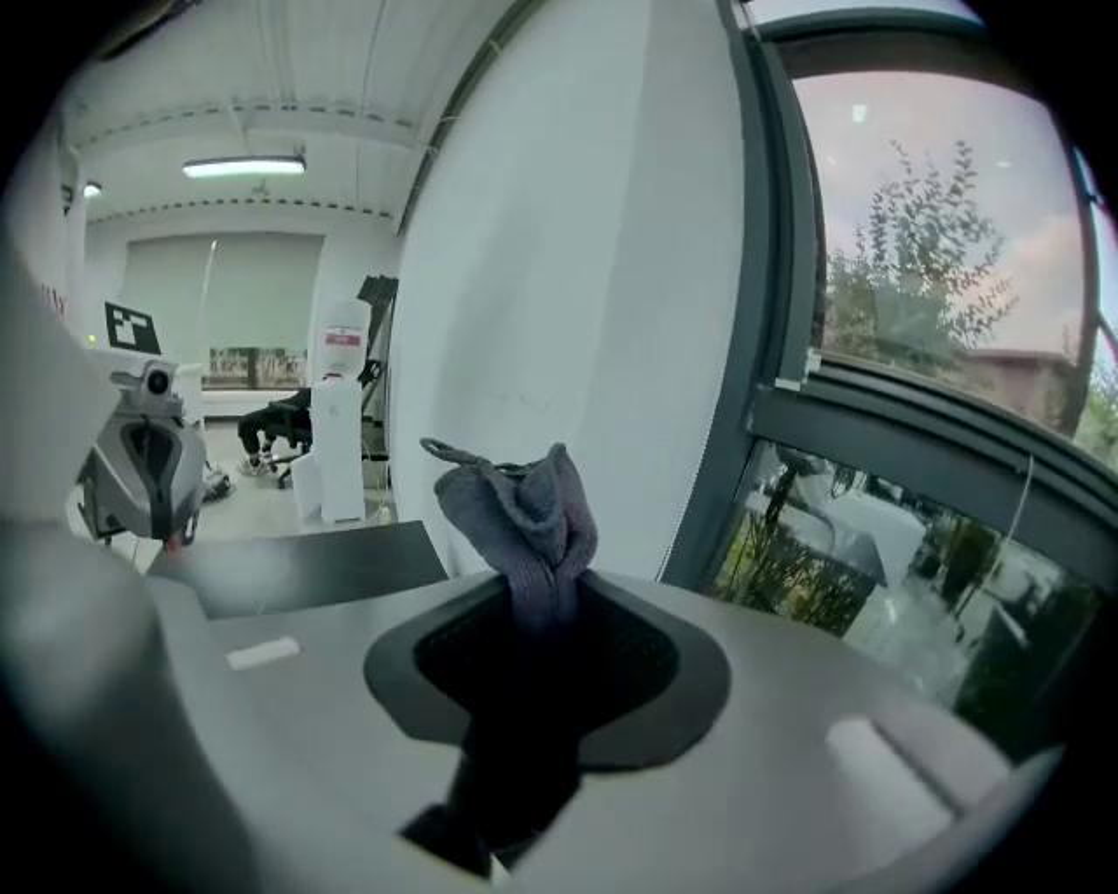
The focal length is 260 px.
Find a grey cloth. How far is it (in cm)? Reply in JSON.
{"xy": [526, 519], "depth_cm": 9.6}
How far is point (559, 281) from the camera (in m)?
0.196
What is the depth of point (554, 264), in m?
0.202
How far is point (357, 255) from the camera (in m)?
2.650
